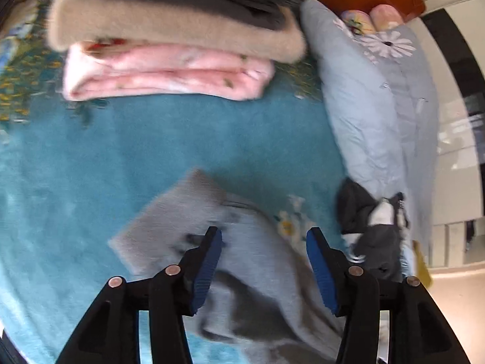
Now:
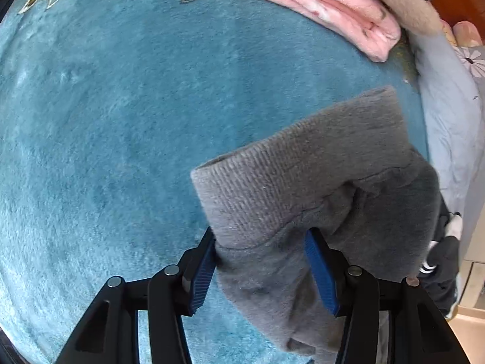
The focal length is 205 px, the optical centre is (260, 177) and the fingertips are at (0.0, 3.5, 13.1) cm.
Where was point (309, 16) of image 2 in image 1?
[174, 93]
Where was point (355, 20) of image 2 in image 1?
[219, 76]
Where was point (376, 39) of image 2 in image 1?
[245, 81]
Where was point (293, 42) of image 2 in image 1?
[161, 126]
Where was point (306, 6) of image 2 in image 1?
[168, 89]
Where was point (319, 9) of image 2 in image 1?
[177, 86]
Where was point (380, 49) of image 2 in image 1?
[248, 91]
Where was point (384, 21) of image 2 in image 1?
[248, 63]
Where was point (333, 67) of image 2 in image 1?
[201, 129]
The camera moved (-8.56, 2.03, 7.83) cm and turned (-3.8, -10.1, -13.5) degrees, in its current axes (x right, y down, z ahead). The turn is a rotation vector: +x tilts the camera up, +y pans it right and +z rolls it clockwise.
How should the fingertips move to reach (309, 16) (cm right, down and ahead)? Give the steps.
In image 1: (174, 93)
Lens distortion: too large to triangulate
Depth ≈ 15.1 cm
Right of the camera ≈ 4.7 cm
Down from the camera ≈ -15.8 cm
From the fingertips = (right, down, depth) - fingertips = (4.7, -15.8, 15.1) - (0.0, 3.5, 13.1) = (4.7, -19.3, 2.0) cm
Would the fingertips close on that exact spot? no
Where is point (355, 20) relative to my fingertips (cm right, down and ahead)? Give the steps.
In image 1: (219, 76)
Lens distortion: too large to triangulate
Depth ≈ 16.0 cm
Right of the camera ≈ 10.5 cm
Down from the camera ≈ -17.4 cm
From the fingertips = (right, down, depth) - fingertips = (10.5, -17.4, 16.0) - (0.0, 3.5, 13.1) = (10.5, -20.9, 2.9) cm
Would the fingertips close on that exact spot? no
